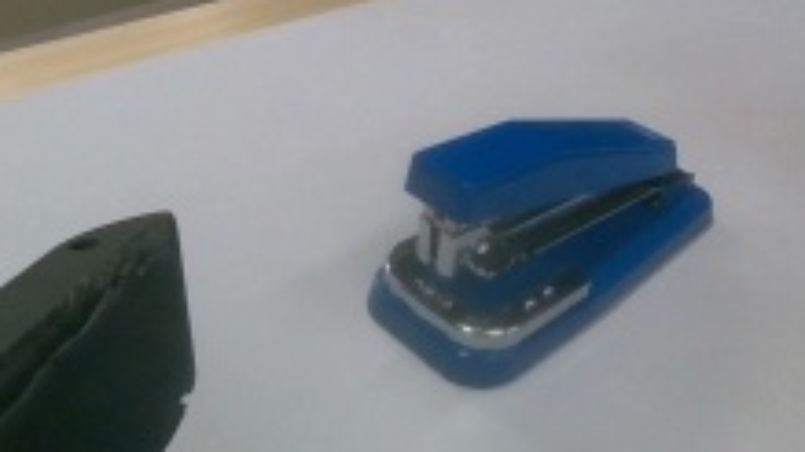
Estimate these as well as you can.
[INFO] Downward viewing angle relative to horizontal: 35 deg
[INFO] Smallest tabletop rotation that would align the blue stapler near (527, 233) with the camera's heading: 50 deg
